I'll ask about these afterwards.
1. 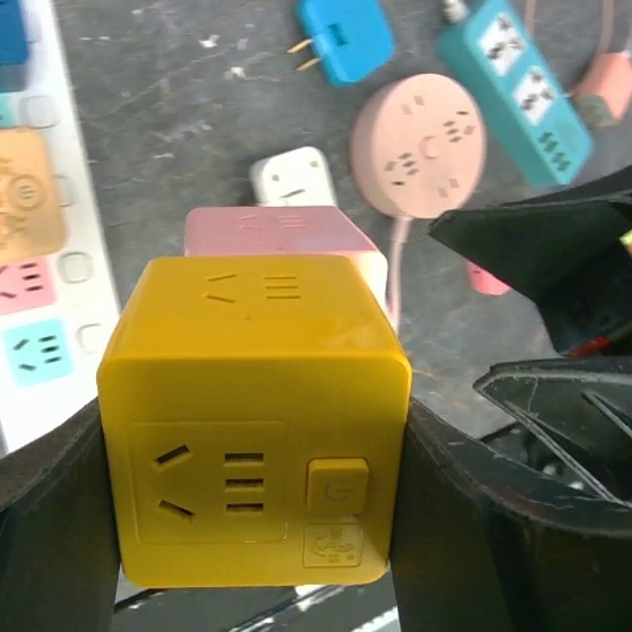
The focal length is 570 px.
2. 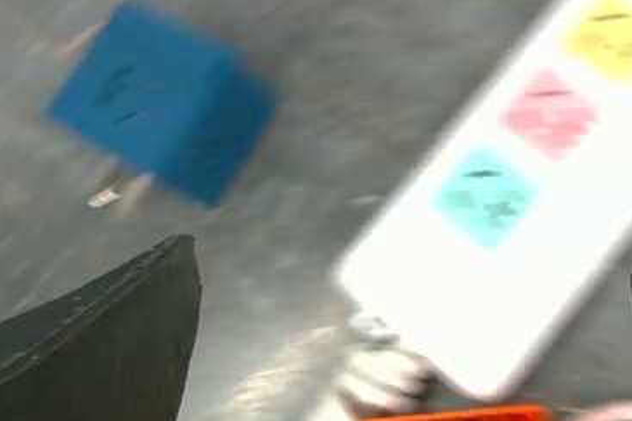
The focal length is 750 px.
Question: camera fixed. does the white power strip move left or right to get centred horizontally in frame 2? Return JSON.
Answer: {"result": "left"}

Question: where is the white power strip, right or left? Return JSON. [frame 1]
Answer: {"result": "left"}

